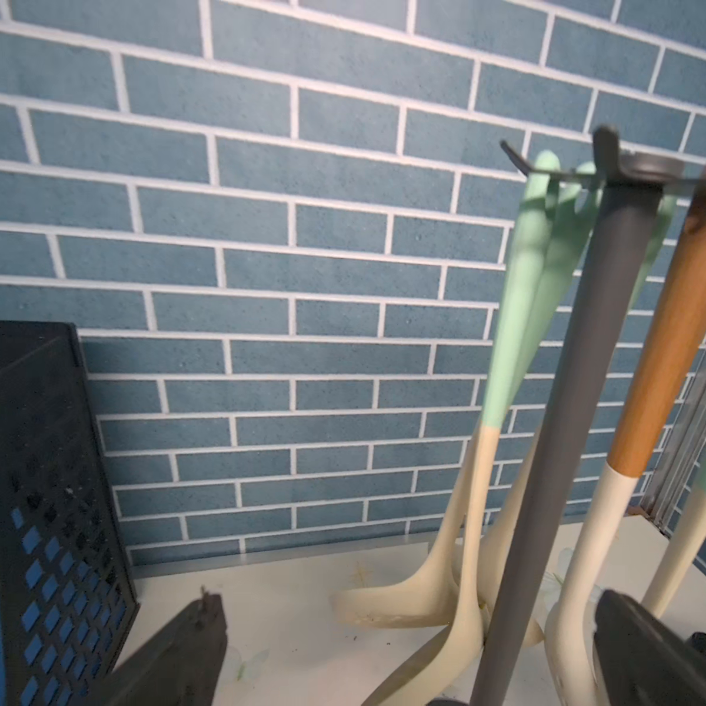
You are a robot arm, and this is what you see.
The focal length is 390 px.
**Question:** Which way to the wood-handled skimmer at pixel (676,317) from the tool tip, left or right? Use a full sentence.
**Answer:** With the gripper as reference, the wood-handled skimmer at pixel (676,317) sits to the right.

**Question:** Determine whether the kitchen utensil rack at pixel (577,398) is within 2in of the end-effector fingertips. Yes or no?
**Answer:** no

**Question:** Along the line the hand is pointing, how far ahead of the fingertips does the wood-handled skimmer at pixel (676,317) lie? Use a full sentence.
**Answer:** The gripper's remaining advance to be level with the wood-handled skimmer at pixel (676,317) is 80mm.

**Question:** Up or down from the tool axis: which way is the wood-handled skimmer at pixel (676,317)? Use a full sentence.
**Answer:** To aim directly at the wood-handled skimmer at pixel (676,317), the end effector must shift, in its own frame, up.

